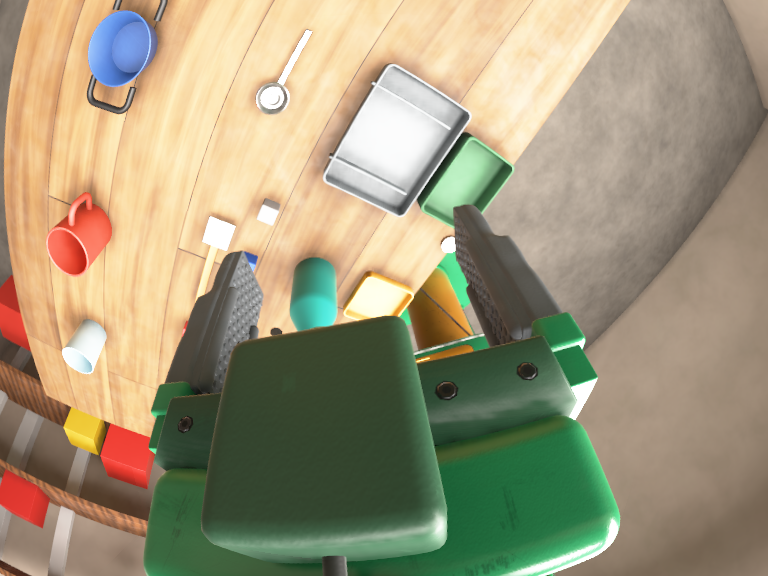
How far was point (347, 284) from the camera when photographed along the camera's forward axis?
23.25 inches

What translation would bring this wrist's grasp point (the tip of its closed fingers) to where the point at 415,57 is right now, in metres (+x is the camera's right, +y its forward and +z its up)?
(0.055, 0.221, 0.279)

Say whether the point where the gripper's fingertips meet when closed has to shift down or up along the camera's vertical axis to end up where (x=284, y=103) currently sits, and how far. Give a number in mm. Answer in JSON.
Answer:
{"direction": "up", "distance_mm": 216}

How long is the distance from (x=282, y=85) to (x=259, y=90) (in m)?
0.030

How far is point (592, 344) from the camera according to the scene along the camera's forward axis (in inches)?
86.86

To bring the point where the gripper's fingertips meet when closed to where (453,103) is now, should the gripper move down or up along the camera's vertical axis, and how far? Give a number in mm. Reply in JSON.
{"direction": "up", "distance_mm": 227}

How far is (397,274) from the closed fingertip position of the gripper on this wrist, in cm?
43.6

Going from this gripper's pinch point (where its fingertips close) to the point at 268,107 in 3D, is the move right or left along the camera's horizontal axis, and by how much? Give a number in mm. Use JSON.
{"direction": "left", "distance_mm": 132}

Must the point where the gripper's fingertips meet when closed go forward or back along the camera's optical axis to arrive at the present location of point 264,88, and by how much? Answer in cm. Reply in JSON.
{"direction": "forward", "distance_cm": 21.1}

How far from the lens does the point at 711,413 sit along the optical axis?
126.0cm

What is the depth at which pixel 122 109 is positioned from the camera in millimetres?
318

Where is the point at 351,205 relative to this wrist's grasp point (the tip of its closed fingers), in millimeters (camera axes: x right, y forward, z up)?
(-33, 345, 105)

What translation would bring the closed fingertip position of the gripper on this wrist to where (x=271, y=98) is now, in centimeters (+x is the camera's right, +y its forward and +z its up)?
(-12.8, 22.5, 22.4)

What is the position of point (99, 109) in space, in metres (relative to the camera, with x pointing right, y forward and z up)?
(-0.407, 0.334, 0.255)

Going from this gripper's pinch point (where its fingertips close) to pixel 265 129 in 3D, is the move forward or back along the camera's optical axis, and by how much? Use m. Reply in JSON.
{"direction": "forward", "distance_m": 0.255}

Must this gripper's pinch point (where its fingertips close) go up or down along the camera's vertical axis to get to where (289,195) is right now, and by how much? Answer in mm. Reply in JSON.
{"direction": "up", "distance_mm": 117}

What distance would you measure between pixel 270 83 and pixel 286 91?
23 mm

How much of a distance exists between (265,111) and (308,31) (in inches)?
4.55

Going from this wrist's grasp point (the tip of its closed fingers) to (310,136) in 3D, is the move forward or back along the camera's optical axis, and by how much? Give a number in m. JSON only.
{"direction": "forward", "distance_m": 0.272}

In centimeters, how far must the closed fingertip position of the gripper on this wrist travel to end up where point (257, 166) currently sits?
36.1
